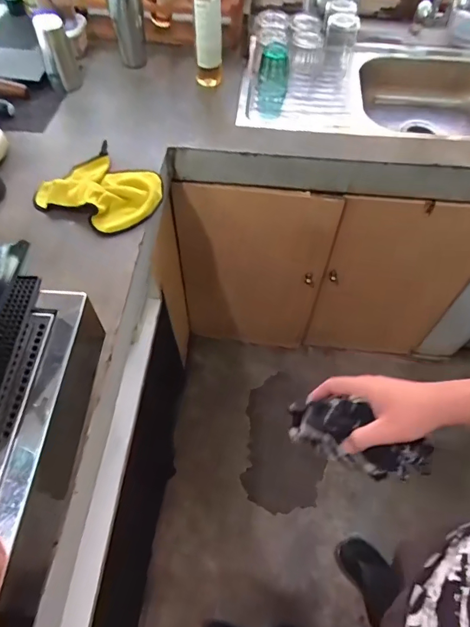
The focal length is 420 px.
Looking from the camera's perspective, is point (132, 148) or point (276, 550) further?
point (276, 550)

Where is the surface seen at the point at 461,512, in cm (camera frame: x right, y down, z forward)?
(67.8, 59.5, 125.9)

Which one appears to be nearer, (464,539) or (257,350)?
(464,539)

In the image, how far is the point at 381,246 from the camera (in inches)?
44.64

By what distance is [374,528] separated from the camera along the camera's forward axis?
1.271 m

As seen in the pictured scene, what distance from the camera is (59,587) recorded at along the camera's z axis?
0.501m

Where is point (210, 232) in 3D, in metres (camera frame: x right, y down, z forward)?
(-0.067, -0.220, 1.146)

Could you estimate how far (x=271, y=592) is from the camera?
3.902 feet

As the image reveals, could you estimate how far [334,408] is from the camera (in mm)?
469

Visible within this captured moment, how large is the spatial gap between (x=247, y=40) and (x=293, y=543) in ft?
4.809

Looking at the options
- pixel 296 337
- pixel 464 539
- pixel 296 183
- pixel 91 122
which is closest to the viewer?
pixel 464 539

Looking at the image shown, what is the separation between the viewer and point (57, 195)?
793mm

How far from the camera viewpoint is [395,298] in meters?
1.313

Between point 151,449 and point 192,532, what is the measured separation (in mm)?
263

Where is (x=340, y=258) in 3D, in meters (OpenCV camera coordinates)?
(0.295, -0.154, 1.180)

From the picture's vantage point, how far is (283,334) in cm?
147.9

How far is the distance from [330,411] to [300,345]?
106.8 cm

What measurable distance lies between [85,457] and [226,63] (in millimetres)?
996

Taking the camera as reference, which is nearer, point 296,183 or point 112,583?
point 296,183

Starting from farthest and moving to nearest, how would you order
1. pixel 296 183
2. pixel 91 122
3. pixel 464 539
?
pixel 91 122 > pixel 296 183 > pixel 464 539

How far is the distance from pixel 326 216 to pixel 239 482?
0.862 metres

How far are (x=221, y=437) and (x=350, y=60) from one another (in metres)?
1.200

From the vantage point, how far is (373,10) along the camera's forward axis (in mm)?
1272
